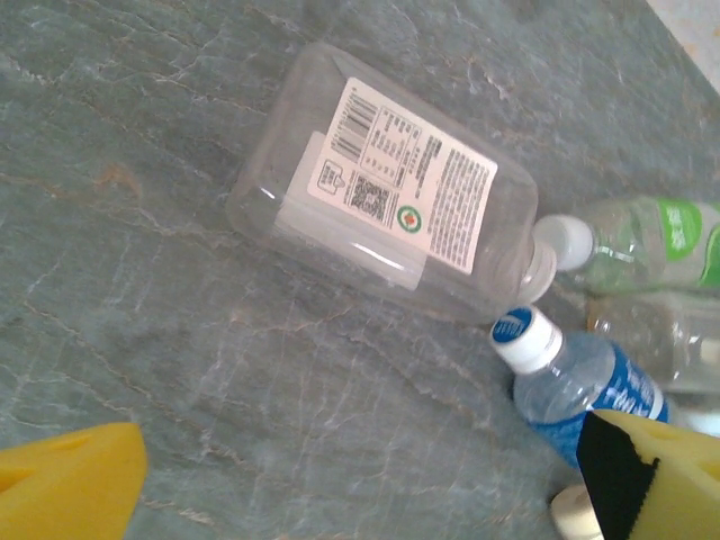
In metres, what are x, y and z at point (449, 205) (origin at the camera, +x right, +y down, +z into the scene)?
(0.044, -0.030, 0.204)

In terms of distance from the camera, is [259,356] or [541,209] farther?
[541,209]

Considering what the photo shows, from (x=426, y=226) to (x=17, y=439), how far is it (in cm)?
18.2

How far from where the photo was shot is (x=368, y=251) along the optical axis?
0.621ft

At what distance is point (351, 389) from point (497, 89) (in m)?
0.223

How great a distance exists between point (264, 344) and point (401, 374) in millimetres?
75

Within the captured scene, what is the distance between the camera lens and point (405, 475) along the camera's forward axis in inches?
8.93

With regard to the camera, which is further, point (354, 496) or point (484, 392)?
point (484, 392)

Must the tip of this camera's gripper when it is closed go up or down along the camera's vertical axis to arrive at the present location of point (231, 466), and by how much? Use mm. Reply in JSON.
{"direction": "down", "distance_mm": 52}

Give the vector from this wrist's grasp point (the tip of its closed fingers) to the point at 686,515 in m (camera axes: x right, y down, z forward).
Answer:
(0.046, 0.000, -0.031)

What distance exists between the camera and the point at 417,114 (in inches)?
7.92

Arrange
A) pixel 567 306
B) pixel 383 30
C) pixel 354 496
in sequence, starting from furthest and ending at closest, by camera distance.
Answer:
pixel 567 306 > pixel 383 30 > pixel 354 496

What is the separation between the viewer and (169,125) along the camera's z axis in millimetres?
208

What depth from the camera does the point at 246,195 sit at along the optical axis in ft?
0.593

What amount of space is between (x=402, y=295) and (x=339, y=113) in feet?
0.301

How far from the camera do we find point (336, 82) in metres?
0.188

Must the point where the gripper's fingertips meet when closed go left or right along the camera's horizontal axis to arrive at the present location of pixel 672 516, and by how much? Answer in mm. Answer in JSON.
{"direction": "right", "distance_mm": 46}

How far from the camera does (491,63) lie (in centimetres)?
30.2

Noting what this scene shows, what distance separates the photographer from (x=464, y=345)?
0.255 metres

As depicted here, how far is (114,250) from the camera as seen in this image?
19.0cm

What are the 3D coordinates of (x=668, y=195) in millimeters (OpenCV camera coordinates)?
(259, -63, 361)

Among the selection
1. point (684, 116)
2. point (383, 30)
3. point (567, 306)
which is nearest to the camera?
point (383, 30)

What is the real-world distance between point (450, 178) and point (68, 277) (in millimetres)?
171

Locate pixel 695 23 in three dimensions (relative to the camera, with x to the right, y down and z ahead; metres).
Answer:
(0.310, -0.225, 0.399)

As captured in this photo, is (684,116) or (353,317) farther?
(684,116)

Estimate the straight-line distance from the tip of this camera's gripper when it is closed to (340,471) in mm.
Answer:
136
